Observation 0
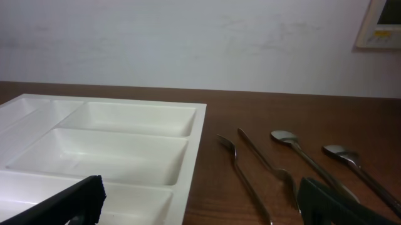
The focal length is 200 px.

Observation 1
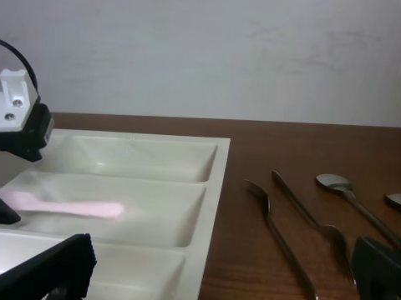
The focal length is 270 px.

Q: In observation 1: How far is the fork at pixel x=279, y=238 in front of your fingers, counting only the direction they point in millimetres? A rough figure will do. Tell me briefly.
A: 174 millimetres in the pointing direction.
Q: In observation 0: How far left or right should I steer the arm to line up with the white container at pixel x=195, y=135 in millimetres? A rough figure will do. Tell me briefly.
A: Estimate: 7 millimetres to the left.
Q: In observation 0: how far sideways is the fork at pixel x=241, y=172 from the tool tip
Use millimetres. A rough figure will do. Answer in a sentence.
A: That's 68 millimetres to the right.
